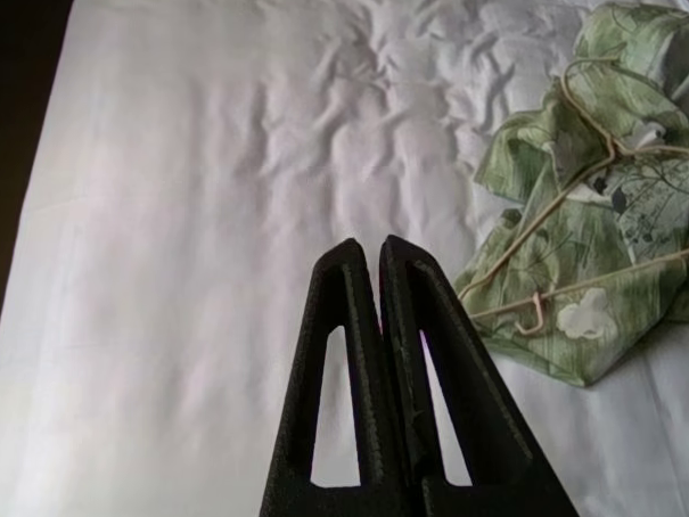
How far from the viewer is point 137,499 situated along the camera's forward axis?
0.51m

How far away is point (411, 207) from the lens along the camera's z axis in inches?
27.54

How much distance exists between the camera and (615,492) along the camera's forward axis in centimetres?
54.8

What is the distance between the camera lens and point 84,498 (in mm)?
510

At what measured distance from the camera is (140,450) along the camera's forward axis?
1.754 ft

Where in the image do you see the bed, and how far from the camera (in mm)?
(216, 173), 709 mm

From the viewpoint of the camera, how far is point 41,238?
0.65 metres

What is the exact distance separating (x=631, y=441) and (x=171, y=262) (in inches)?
15.97

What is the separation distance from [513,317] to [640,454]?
0.14m

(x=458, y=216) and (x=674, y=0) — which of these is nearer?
(x=458, y=216)

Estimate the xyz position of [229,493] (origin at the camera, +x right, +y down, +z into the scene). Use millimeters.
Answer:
(-84, 170, 518)

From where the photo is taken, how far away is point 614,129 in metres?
0.69

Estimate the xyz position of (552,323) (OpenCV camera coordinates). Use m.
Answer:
(0.168, 0.054, 0.603)

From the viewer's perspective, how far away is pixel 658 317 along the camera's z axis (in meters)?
0.60

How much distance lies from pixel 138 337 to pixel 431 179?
31.7 centimetres

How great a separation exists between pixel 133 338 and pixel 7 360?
0.10 m

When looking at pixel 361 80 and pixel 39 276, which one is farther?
pixel 361 80
